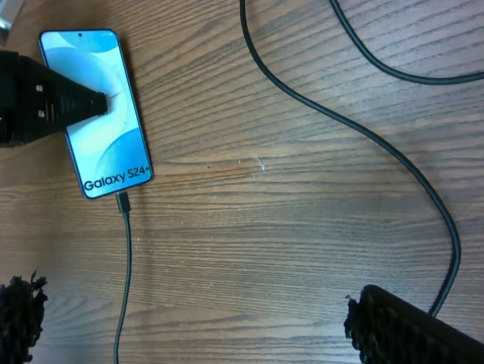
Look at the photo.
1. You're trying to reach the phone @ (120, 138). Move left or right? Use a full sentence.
Relative to the end effector, the phone @ (120, 138) falls on the left.
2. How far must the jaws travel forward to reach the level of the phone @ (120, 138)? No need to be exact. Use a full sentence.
Moving straight along its axis, the tool tip reaches the level of the phone @ (120, 138) after 25 centimetres.
